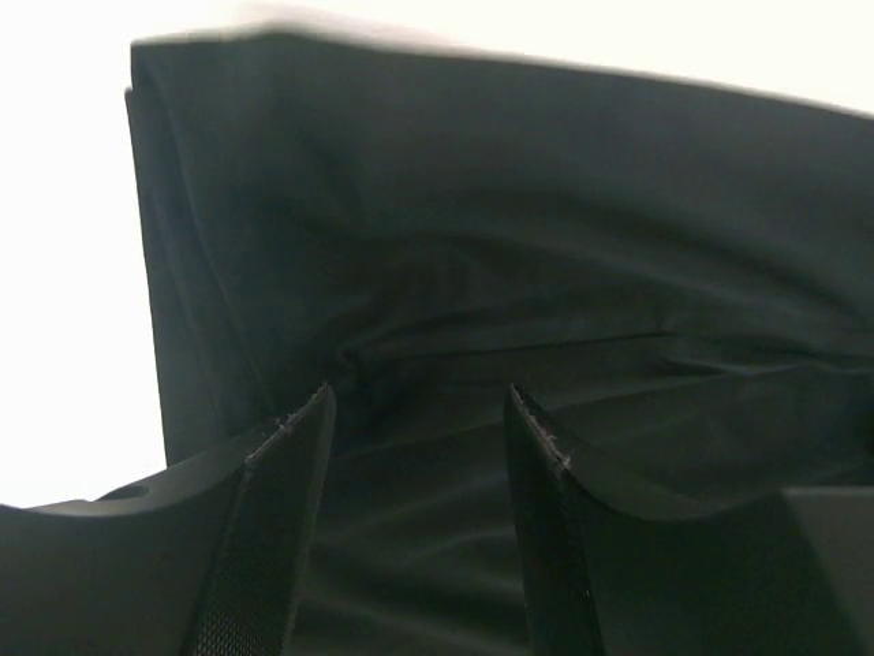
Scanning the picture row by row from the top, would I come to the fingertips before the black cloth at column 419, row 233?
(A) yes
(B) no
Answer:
B
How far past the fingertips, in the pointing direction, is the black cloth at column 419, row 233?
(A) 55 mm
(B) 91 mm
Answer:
A
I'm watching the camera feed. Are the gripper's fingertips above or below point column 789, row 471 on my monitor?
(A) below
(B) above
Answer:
B
